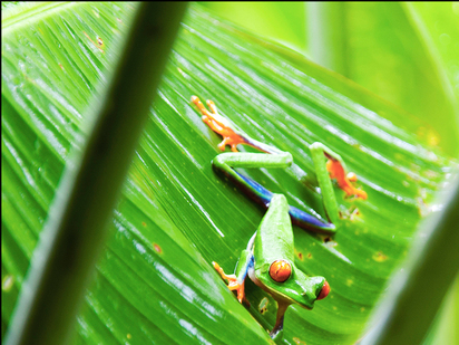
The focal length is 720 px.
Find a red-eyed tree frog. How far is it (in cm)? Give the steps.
Location: (276, 219)
Edges: (210, 101), (281, 333)
Apparent size = √((281 - 210)² + (333 - 101)²) = 243 px
Physical size ≈ 6.2 cm
Distance from the camera = focal length × physical size / apparent size = 720 × 6.2 / 243 = 18.4 cm
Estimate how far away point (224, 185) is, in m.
0.179
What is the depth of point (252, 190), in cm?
18.8
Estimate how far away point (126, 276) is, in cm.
15.5
